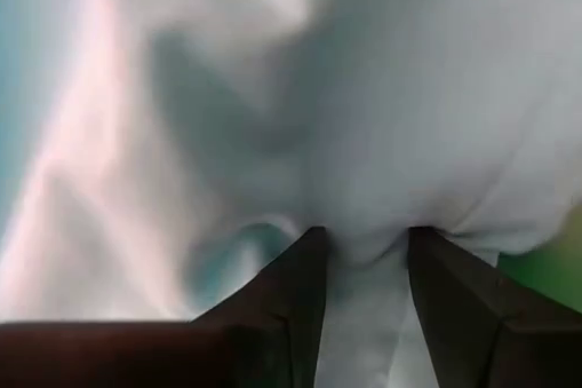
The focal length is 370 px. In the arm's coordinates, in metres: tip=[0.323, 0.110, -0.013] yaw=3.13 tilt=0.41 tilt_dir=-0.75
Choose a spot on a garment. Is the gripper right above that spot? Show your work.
Garment: pixel (366, 107)
Going straight down, the gripper lands at: (371, 246)
Gap right in the image ~ 0.001 m
Gap up in the image ~ 0.039 m
Image right, in the arm's axes = (cos(yaw), sin(yaw)) = (cos(3.13), sin(3.13)) = (-1.000, 0.012)
Image up, in the arm's axes = (-sin(yaw), cos(yaw)) = (-0.012, -1.000)
Move = gap right * image right + gap up * image up = 0.001 * (-1.000, 0.012) + 0.039 * (-0.012, -1.000) = (-0.001, -0.039) m
Target = tip + move = (0.323, 0.110) + (-0.001, -0.039) = (0.322, 0.071) m
Length of the move = sqrt((-0.001)**2 + (-0.039)**2) = 0.039 m
Lined up (within 0.02 m)? 0.039 >= 0.02, so no
